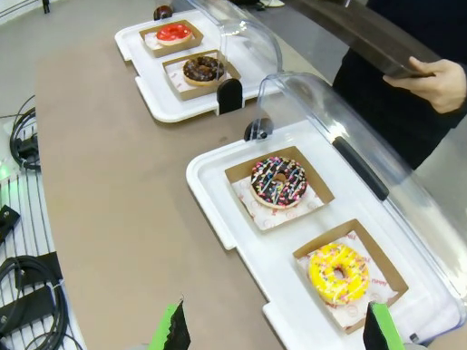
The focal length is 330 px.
**Question:** Looking at the picture, what's the actual width of the sprinkled chocolate donut at (279, 180) in centimetres? Digits only.
**Answer:** 9.0

**Question:** distance the sprinkled chocolate donut at (279, 180) and the yellow donut at (344, 287)
Use centimetres. Digits only.
**Answer:** 20.0

**Question:** The sprinkled chocolate donut at (279, 180) or the yellow donut at (344, 287), which one's closer?
**Answer:** yellow donut

